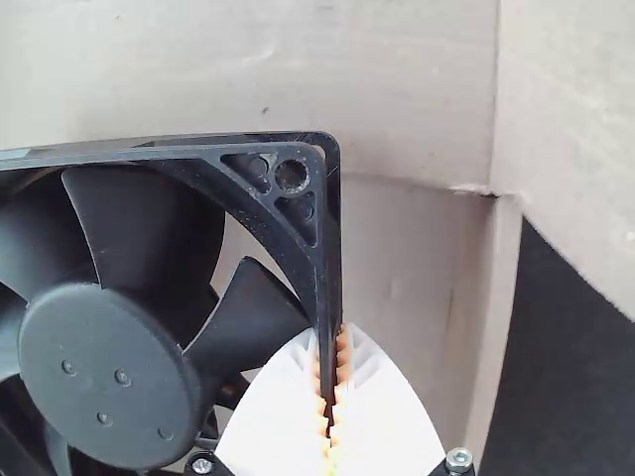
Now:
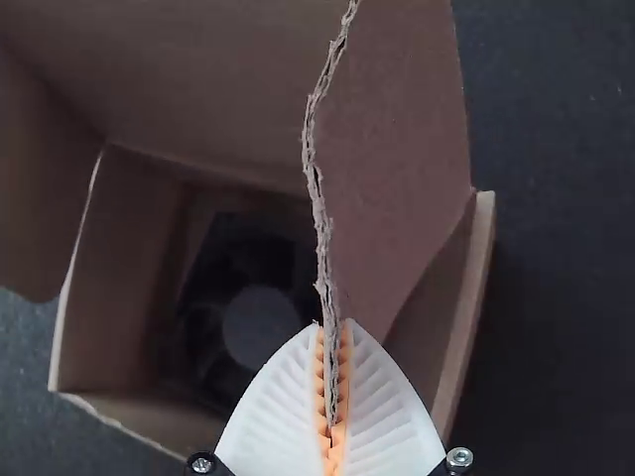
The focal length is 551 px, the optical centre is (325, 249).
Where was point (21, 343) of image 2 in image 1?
out of view
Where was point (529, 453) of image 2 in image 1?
[559, 428]
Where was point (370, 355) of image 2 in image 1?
moved
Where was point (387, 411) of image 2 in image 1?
moved
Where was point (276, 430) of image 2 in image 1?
moved
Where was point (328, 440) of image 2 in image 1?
moved
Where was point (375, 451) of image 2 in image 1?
moved
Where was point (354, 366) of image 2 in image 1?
moved
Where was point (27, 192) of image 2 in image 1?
out of view
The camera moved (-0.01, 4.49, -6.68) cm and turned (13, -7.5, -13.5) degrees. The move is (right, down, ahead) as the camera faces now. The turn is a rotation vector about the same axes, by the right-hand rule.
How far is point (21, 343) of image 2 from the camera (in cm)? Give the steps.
Match in image 1: out of view, so can't triangulate
Estimated depth ≈ 34.0 cm
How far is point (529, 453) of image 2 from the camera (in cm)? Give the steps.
Match in image 1: (559, 428)
Lens distortion: too large to triangulate
Estimated depth ≈ 23.4 cm
